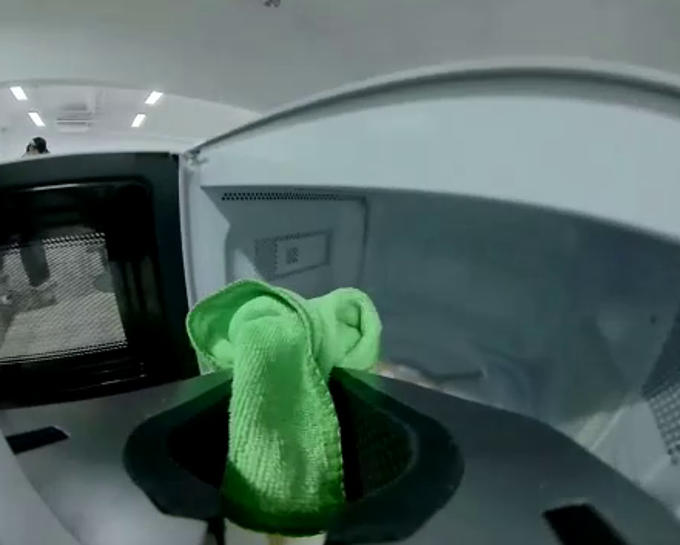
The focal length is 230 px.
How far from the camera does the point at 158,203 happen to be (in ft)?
0.44

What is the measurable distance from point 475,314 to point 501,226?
12.1 cm

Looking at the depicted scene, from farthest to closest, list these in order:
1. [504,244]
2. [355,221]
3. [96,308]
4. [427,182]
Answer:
[355,221] > [504,244] > [96,308] > [427,182]

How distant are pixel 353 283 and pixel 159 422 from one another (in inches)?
13.77

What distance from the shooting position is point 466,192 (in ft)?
0.20

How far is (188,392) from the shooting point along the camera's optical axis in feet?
0.20

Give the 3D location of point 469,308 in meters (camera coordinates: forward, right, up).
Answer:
(0.312, 0.179, -0.049)

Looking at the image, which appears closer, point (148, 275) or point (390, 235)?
point (148, 275)

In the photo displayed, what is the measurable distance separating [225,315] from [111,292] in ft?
0.43

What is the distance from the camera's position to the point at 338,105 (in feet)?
0.25

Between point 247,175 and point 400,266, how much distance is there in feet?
0.93

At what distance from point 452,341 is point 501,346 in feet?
0.23

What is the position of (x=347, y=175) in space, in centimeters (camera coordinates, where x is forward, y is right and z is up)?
(8.3, 0.4, 3.6)

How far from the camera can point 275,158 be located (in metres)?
0.10

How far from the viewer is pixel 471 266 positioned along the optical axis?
298mm

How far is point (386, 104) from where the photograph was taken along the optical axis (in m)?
0.07

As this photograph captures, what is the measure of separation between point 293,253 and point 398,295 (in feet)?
0.60

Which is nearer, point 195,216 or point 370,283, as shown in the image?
point 195,216

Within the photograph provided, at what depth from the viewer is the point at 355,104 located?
7.2 cm

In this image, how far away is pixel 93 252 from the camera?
0.390 ft

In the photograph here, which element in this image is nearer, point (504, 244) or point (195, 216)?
point (195, 216)

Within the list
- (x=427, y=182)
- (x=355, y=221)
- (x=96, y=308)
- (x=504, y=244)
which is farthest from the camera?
(x=355, y=221)

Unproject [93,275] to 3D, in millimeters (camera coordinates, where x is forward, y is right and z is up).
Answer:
(124, -194, -6)
